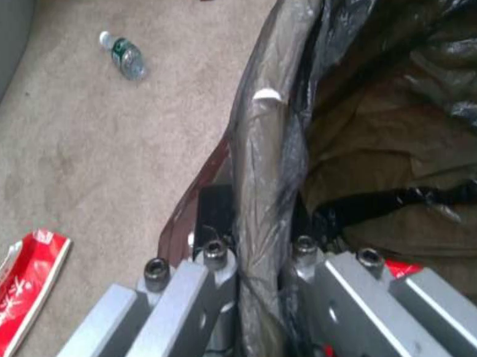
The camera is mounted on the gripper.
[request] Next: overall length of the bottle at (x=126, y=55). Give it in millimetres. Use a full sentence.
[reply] From one end to the other, the bottle at (x=126, y=55) is roughly 143 millimetres.
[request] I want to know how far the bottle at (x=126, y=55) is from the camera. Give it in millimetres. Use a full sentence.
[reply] The bottle at (x=126, y=55) is at a depth of 725 millimetres.
